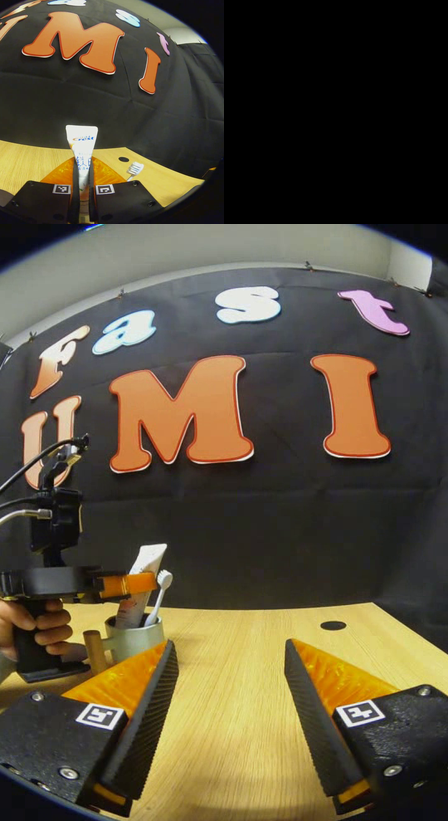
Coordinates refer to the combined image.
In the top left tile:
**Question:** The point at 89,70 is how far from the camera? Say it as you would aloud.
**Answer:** Fourteen inches

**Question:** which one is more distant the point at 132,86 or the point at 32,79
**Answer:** The point at 132,86

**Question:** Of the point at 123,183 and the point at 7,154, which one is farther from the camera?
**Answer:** The point at 7,154

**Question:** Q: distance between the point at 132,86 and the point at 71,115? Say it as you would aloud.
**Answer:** Thirteen inches

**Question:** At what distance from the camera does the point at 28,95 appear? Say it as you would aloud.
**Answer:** Ten inches

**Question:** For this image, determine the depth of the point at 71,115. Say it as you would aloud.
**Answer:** Fourteen inches

